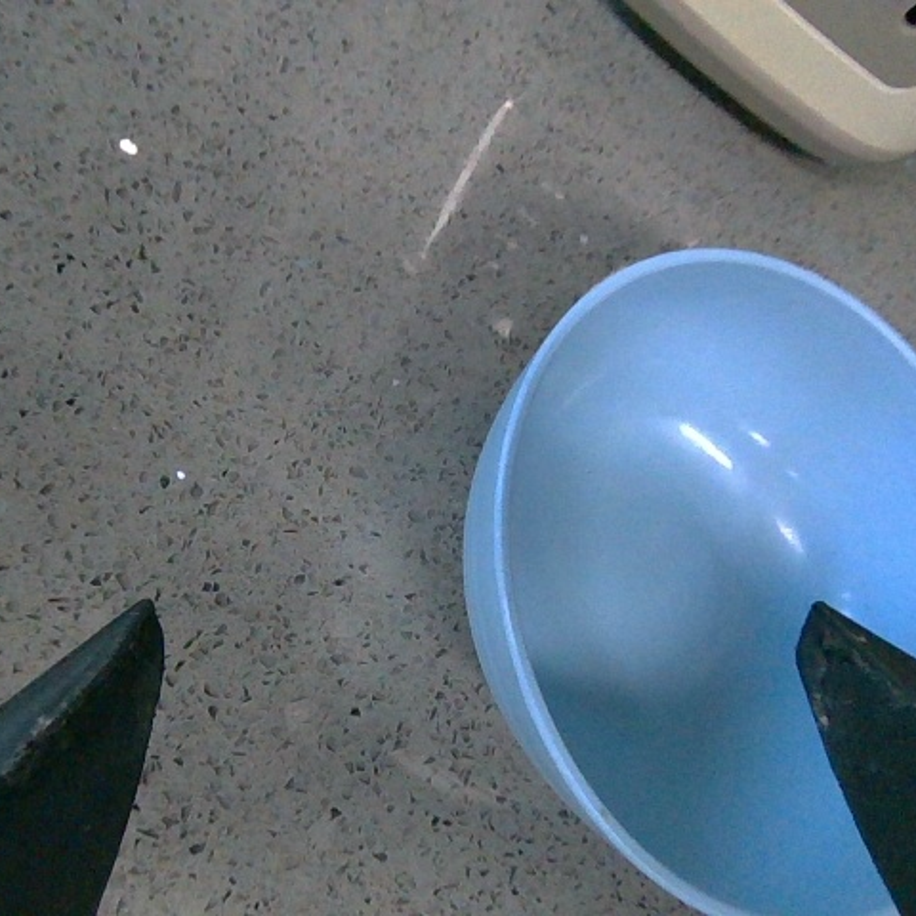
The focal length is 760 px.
By how much should the gripper move forward to bring its tips level with the blue bowl near (x=728, y=575)?
a) 193mm
b) 92mm
b

Is the blue bowl near (x=728, y=575) on the gripper's right or left side?
a) left
b) right
b

